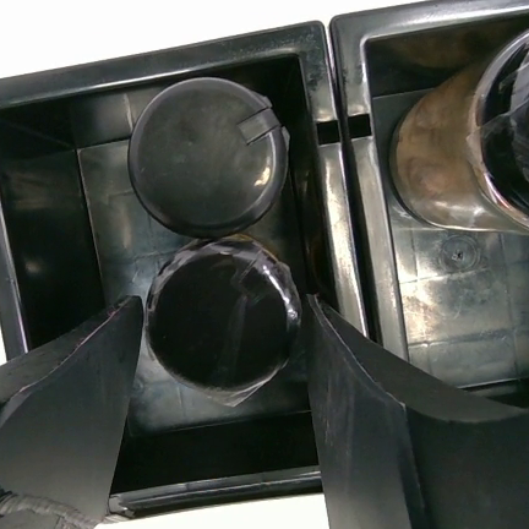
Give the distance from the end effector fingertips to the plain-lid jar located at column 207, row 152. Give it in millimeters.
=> My estimate: 52 millimeters.
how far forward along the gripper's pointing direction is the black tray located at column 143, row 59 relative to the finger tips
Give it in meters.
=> Roughly 0.063 meters.
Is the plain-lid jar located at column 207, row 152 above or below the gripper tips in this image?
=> In the image, the plain-lid jar located at column 207, row 152 is above the gripper tips.
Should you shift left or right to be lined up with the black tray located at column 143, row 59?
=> That's left.
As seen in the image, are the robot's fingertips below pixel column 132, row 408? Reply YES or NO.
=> NO.
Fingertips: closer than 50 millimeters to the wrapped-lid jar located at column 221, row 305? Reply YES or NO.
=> YES.
